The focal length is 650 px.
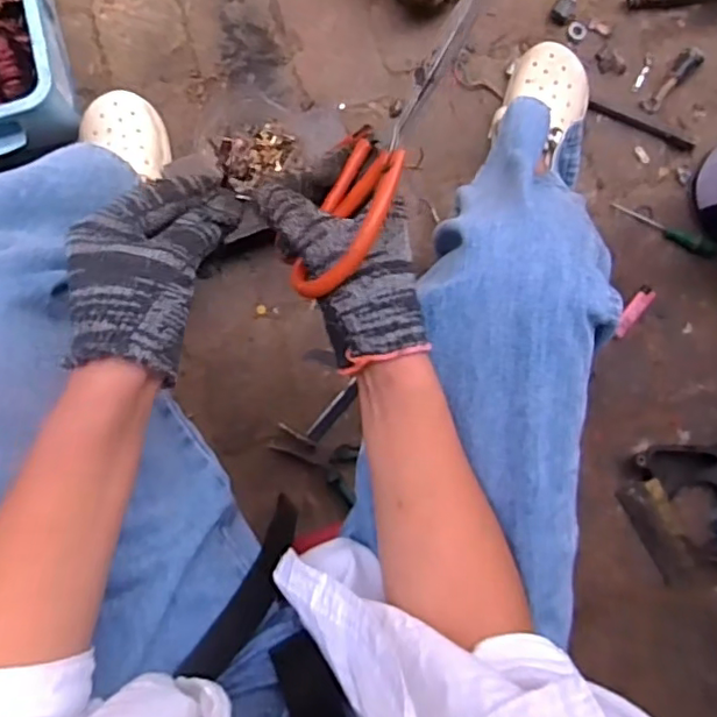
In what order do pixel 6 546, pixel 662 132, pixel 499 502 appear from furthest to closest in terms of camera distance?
pixel 662 132 > pixel 499 502 > pixel 6 546

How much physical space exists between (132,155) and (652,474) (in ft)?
2.42

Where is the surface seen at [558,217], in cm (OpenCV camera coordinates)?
(13.3, -9.4, 41.3)

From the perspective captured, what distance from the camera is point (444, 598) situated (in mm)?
395

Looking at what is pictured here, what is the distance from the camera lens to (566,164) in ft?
2.08

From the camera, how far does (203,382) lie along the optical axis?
0.84m

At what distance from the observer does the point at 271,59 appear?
0.81 metres

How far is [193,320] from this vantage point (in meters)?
0.84

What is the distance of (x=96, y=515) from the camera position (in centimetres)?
37.6

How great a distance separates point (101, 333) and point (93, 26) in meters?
0.68

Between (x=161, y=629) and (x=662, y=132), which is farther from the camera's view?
(x=662, y=132)

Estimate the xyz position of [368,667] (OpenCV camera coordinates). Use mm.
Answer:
(7, 158, 359)

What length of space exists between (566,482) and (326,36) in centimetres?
64.8

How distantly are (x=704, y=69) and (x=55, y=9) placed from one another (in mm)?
842

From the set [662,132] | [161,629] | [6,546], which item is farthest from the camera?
[662,132]

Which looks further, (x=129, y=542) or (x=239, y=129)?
(x=239, y=129)

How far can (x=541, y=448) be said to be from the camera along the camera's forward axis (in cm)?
40.4

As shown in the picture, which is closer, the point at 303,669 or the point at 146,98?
the point at 303,669

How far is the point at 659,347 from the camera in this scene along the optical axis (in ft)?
2.64

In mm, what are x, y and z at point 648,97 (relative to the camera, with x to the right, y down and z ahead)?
(381, -342, 791)

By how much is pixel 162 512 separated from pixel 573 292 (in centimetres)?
31.7

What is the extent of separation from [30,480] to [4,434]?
0.161ft

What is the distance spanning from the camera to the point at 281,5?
2.657 feet
